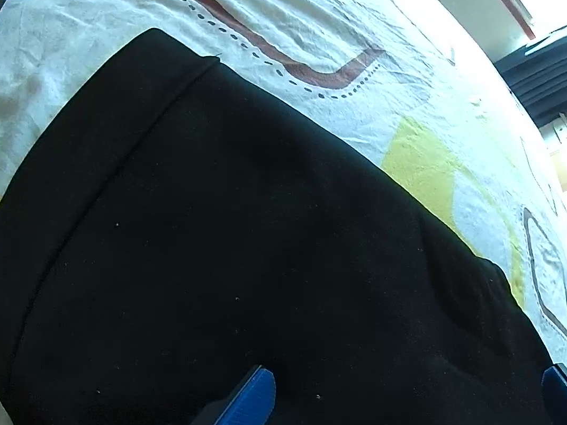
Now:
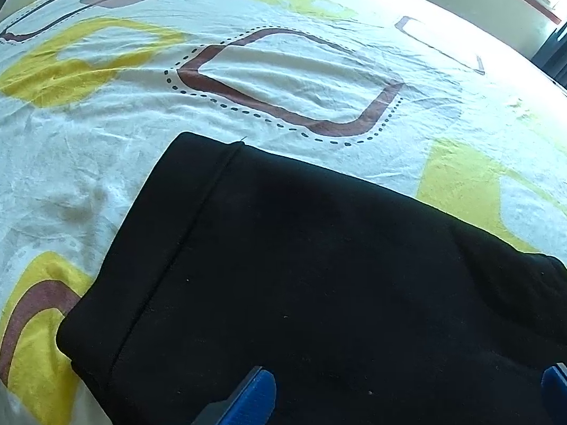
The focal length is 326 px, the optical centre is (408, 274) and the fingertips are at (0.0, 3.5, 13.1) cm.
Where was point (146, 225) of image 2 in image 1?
[77, 136]
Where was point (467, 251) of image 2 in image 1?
[429, 244]
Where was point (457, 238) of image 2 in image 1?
[422, 228]
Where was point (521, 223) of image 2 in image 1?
[468, 223]
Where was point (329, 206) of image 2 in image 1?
[302, 161]
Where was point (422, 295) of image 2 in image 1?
[384, 283]
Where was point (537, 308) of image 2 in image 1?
[482, 314]
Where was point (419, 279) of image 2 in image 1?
[383, 264]
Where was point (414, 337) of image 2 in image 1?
[372, 331]
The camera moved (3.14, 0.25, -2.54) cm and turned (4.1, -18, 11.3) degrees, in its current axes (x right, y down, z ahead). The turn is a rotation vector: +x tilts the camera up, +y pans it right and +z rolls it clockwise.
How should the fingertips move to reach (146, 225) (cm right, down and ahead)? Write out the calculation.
Match in image 1: (77, 136)
Lens distortion: too large to triangulate
Depth by eye ≈ 11.3 cm
Right of the camera ≈ -12.1 cm
Down from the camera ≈ -2.2 cm
Offset = (right, down, depth) - fingertips = (-12.1, -2.2, 11.3) - (0.0, 3.5, 13.1) = (-12.1, -5.7, -1.8) cm
If I closed now, would that point be between the fingertips? no
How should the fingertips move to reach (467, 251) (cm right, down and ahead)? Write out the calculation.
Match in image 1: (429, 244)
Lens distortion: small
Corrected for the turn = (429, 244) rotated by (-4.1, 18, -11.3) degrees = (532, 252)
Disparity in x = 532 - 467 = 65 px
Pixels from centre = 532 - 408 = 124 px
Depth = (focal length * move right - pixels from centre * move ahead) / disparity = (326 * 3.14 - 124 * (-2.54)) / 65 = (1023.64 - (-314.96)) / 65 = 1338.6 / 65 = 20.6 cm
Right of the camera = (x - centre x) * depth / focal length = (467 - 408) * 20.6 / 326 = 3.7 cm
Down from the camera = (y - centre y) * depth / focal length = (251 - 274) * 20.6 / 326 = -1.5 cm
Offset = (right, down, depth) - fingertips = (3.7, -1.5, 20.6) - (0.0, 3.5, 13.1) = (3.7, -5.0, 7.5) cm
If I closed now, would that point be between the fingertips? no
